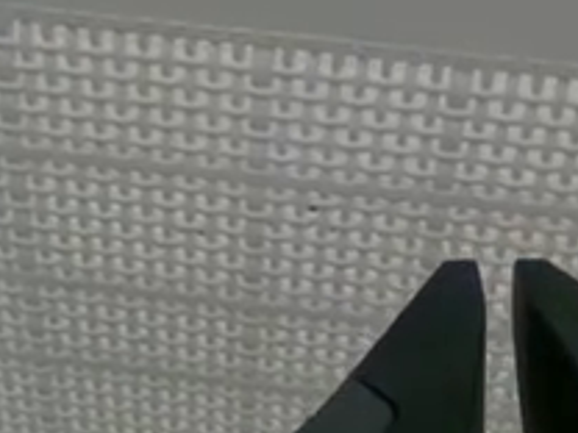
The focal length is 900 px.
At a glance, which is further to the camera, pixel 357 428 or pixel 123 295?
pixel 123 295

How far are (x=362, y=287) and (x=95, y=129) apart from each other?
50 mm

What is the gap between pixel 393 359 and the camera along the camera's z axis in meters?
0.08

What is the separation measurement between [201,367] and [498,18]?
0.09 metres

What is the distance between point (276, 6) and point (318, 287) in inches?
1.97

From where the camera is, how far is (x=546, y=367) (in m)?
0.09

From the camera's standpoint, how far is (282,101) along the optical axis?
0.449 feet

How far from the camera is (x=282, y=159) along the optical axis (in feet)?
0.47

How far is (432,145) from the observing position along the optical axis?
0.14 meters

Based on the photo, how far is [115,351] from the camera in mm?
172

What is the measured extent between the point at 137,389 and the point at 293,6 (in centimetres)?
8.3

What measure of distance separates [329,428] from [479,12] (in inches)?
2.93

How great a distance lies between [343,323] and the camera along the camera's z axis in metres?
0.16

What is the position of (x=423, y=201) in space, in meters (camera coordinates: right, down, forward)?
(0.022, -0.002, 0.141)

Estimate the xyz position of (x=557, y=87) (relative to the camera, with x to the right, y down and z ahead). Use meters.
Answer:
(0.039, -0.019, 0.127)

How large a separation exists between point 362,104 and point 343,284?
0.112ft

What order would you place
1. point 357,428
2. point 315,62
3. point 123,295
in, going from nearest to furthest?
1. point 357,428
2. point 315,62
3. point 123,295

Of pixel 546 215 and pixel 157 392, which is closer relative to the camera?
pixel 546 215

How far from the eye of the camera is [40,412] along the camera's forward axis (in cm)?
18.4

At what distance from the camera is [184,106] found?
5.54 inches

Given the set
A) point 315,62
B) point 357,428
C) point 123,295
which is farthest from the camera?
point 123,295

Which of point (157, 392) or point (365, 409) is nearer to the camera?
point (365, 409)

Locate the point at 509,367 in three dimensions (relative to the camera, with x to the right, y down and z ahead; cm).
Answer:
(3.9, 2.6, 15.7)
